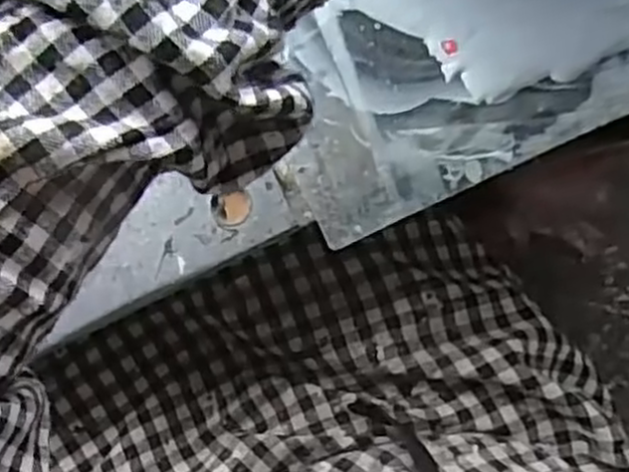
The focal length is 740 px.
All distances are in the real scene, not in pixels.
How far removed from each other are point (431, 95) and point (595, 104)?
0.231 ft

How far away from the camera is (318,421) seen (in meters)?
0.420

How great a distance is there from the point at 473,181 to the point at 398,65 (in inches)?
2.52

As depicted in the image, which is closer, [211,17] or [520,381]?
[211,17]

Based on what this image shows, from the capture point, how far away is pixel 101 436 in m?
0.426

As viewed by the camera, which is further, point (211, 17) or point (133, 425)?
point (133, 425)

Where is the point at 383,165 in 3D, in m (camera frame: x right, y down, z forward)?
(0.030, -0.032, 0.363)

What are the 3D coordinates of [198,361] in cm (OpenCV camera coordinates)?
(-7.3, 7.9, 45.3)

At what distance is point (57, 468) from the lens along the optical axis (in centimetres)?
41.2

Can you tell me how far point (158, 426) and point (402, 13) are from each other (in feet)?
0.851

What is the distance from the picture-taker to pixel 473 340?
1.413 feet

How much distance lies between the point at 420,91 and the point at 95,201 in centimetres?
20.6

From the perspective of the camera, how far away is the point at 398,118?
1.196 feet

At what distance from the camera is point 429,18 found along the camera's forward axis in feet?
1.192

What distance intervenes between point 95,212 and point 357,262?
247 mm

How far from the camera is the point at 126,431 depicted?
42.4 centimetres

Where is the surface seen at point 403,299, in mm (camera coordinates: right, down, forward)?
(48, 36, 428)

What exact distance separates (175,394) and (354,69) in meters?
0.214

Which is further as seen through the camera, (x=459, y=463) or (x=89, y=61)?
(x=459, y=463)

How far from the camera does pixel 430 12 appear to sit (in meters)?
0.363

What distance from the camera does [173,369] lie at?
0.447 meters
